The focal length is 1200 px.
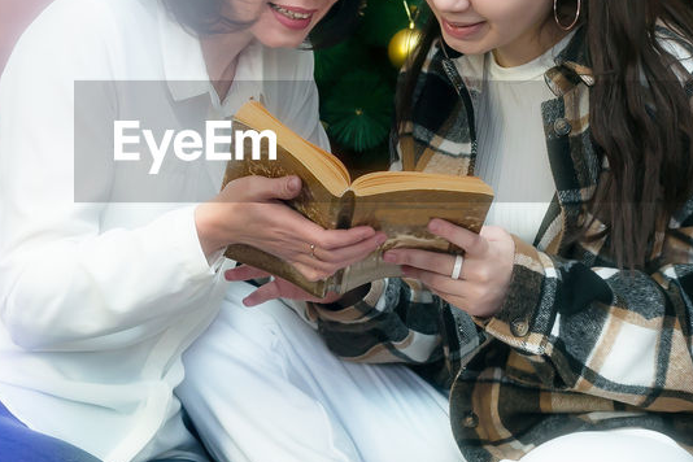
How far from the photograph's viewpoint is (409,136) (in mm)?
1791

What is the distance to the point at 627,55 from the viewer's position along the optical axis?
153 centimetres

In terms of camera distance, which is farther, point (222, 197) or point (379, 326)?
point (379, 326)

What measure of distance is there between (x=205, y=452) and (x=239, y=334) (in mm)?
179

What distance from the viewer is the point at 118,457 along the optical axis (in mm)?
1534

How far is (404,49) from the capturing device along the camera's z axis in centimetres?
197

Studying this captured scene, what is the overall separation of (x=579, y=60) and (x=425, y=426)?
55cm

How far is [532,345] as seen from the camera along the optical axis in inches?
57.8

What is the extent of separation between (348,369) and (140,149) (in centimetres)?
45

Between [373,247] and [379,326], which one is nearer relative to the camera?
[373,247]

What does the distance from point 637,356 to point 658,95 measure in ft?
1.07

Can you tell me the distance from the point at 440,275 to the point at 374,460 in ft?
1.30

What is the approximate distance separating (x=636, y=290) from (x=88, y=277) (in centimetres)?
66

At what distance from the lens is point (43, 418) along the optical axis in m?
1.51

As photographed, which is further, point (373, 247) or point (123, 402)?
point (123, 402)

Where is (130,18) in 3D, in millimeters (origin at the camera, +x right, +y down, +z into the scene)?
(-291, -285, 1598)

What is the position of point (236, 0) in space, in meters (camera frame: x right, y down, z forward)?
(-0.15, -0.31, 1.61)

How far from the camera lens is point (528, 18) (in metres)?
1.56

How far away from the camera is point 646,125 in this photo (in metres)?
1.50

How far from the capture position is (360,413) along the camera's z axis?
5.65ft

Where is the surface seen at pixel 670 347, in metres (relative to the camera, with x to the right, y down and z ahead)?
(0.39, 0.14, 1.48)
